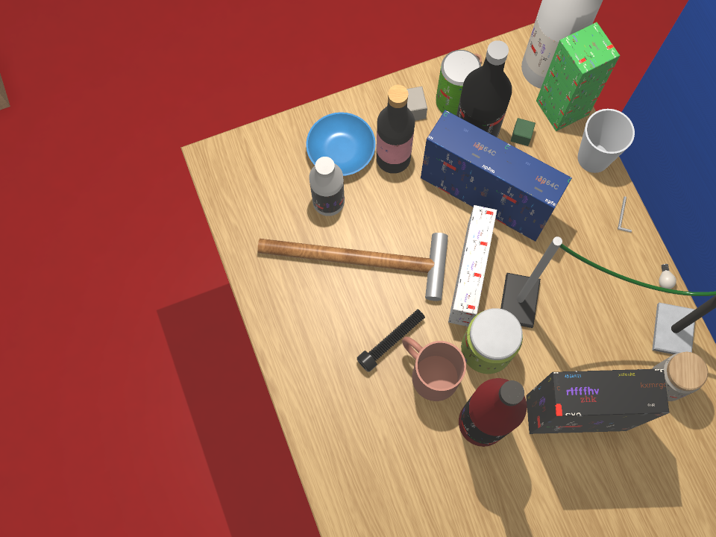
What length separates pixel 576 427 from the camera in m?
1.34

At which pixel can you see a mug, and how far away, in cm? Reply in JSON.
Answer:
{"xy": [435, 368], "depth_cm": 143.7}

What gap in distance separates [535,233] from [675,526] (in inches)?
19.76

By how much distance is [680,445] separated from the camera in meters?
1.40

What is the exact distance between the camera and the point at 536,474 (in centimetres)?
139.1

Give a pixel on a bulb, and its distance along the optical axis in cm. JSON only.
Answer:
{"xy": [667, 277], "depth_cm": 145.5}

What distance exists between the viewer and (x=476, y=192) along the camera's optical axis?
1460 millimetres

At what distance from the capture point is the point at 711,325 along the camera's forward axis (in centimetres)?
222.5

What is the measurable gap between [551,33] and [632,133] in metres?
0.21

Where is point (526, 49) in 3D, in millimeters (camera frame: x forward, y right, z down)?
(1544, 291, -378)

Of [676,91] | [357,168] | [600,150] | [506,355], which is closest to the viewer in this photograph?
[506,355]

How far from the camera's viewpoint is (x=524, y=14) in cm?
264.3

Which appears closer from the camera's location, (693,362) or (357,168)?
(693,362)

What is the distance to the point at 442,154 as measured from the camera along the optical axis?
1404 millimetres

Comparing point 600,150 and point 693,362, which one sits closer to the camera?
point 693,362

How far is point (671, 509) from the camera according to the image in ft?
4.51

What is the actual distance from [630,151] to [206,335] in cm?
120.6

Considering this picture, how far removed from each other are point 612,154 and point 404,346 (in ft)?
1.49

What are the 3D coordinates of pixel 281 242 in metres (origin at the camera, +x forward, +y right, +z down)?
(1.480, -0.126, -0.043)
